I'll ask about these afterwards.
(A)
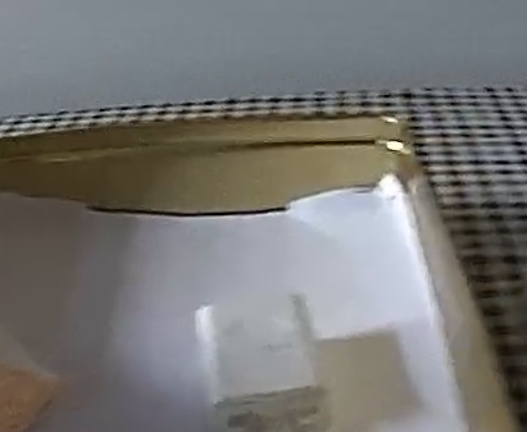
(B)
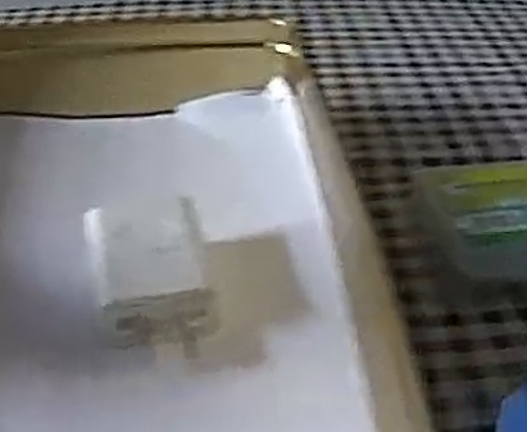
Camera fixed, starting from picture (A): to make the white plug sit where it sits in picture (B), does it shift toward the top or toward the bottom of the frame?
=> toward the top
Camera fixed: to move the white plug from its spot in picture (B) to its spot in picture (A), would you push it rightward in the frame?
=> yes
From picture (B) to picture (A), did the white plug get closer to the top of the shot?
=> no
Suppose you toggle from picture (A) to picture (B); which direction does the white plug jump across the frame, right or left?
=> left
